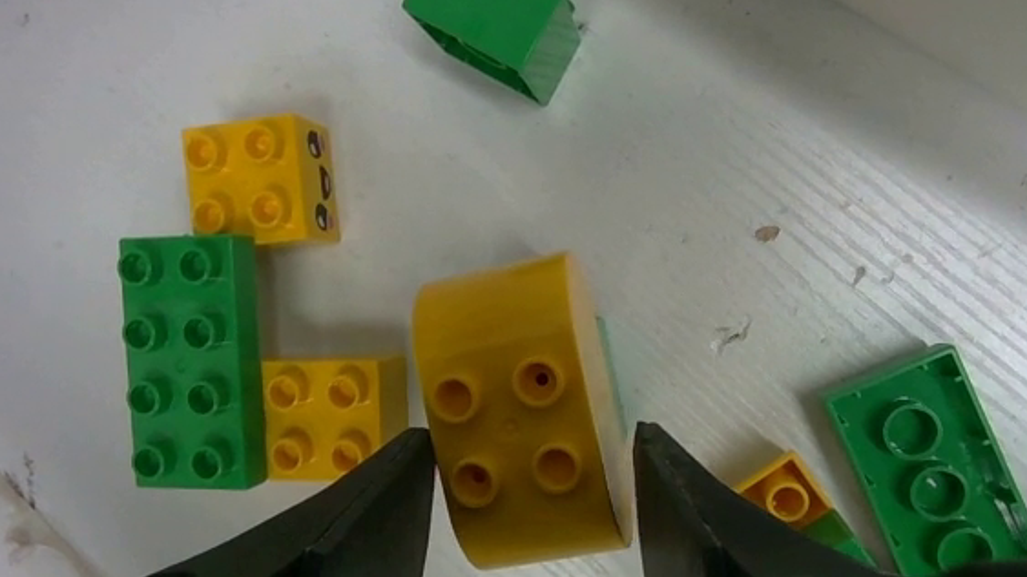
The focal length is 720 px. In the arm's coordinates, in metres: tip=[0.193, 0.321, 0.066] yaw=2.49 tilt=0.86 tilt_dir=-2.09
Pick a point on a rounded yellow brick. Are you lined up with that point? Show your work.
Rounded yellow brick: pixel (518, 389)
Going straight down, the gripper lands at: (532, 441)
Offset right in the image ≈ 0.000 m
Offset up in the image ≈ 0.011 m
Image right, in the arm's axes = (cos(yaw), sin(yaw)) = (cos(2.49), sin(2.49)) = (-0.795, 0.606)
Image up, in the arm's axes = (-sin(yaw), cos(yaw)) = (-0.606, -0.795)
Move = offset right * image right + offset up * image up = 0.000 * (-0.795, 0.606) + 0.011 * (-0.606, -0.795) = (-0.007, -0.009) m
Target = tip + move = (0.193, 0.321) + (-0.007, -0.009) = (0.186, 0.312) m
Length of the move = sqrt((-0.007)^2 + (-0.009)^2) = 0.011 m
Lined up (within 0.02 m)? 0.011 < 0.02, so yes
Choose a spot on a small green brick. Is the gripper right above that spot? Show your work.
Small green brick: pixel (495, 6)
Going straight down, the gripper lands at: (532, 441)
Offset right in the image ≈ -0.009 m
Offset up in the image ≈ 0.093 m
Image right, in the arm's axes = (cos(yaw), sin(yaw)) = (cos(2.49), sin(2.49)) = (-0.795, 0.606)
Image up, in the arm's axes = (-sin(yaw), cos(yaw)) = (-0.606, -0.795)
Move = offset right * image right + offset up * image up = -0.009 * (-0.795, 0.606) + 0.093 * (-0.606, -0.795) = (-0.049, -0.079) m
Target = tip + move = (0.193, 0.321) + (-0.049, -0.079) = (0.144, 0.242) m
Length of the move = sqrt((-0.049)^2 + (-0.079)^2) = 0.093 m
Lined up (within 0.02 m)? 0.093 >= 0.02, so no
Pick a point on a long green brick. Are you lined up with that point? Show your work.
Long green brick: pixel (190, 362)
Going straight down, the gripper lands at: (532, 441)
Offset right in the image ≈ -0.089 m
Offset up in the image ≈ 0.015 m
Image right, in the arm's axes = (cos(yaw), sin(yaw)) = (cos(2.49), sin(2.49)) = (-0.795, 0.606)
Image up, in the arm's axes = (-sin(yaw), cos(yaw)) = (-0.606, -0.795)
Move = offset right * image right + offset up * image up = -0.089 * (-0.795, 0.606) + 0.015 * (-0.606, -0.795) = (0.062, -0.066) m
Target = tip + move = (0.193, 0.321) + (0.062, -0.066) = (0.255, 0.255) m
Length of the move = sqrt(0.062^2 + (-0.066)^2) = 0.091 m
Lined up (within 0.02 m)? 0.091 >= 0.02, so no
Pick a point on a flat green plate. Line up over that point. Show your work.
Flat green plate: pixel (929, 462)
Going straight down, the gripper lands at: (532, 441)
Offset right in the image ≈ 0.089 m
Offset up in the image ≈ -0.009 m
Image right, in the arm's axes = (cos(yaw), sin(yaw)) = (cos(2.49), sin(2.49)) = (-0.795, 0.606)
Image up, in the arm's axes = (-sin(yaw), cos(yaw)) = (-0.606, -0.795)
Move = offset right * image right + offset up * image up = 0.089 * (-0.795, 0.606) + (-0.009) * (-0.606, -0.795) = (-0.065, 0.061) m
Target = tip + move = (0.193, 0.321) + (-0.065, 0.061) = (0.128, 0.382) m
Length of the move = sqrt((-0.065)^2 + 0.061^2) = 0.089 m
Lined up to begin with (within 0.02 m)? 0.089 >= 0.02, so no
